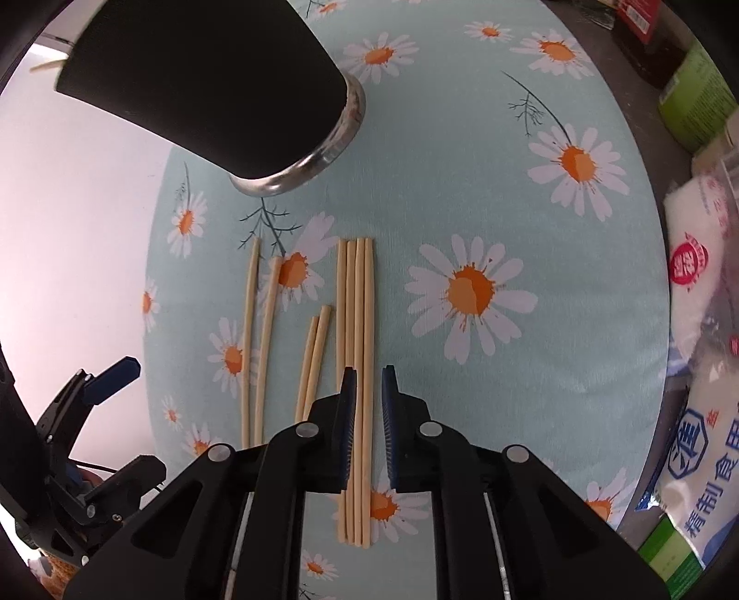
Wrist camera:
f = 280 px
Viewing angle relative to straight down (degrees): 20
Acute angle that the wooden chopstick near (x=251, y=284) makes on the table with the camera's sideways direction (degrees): 85
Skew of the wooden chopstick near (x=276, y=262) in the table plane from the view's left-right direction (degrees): 79
